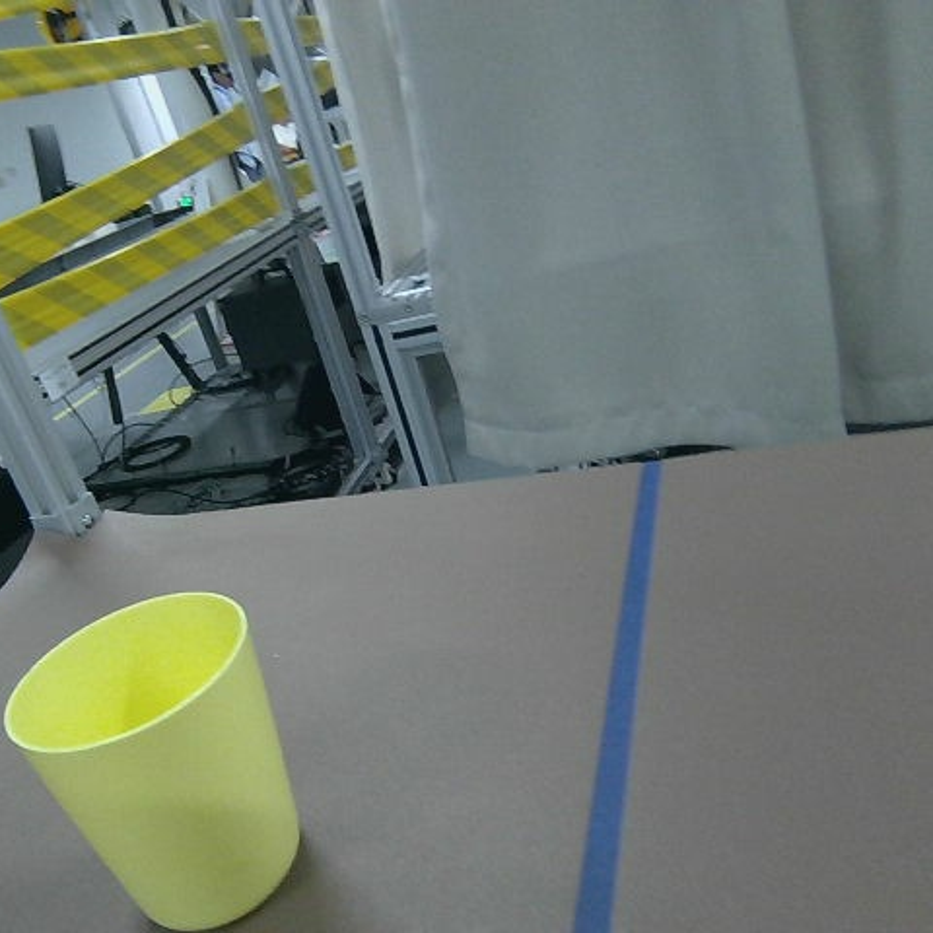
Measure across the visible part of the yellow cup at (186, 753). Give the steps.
Physical size ≈ 10.9 cm
Endpoints: (89, 626), (281, 878)
Apparent size = √((281 − 89)² + (878 − 626)²) = 317 px
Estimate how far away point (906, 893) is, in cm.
22.9
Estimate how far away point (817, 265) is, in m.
0.547
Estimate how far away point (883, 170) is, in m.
0.518
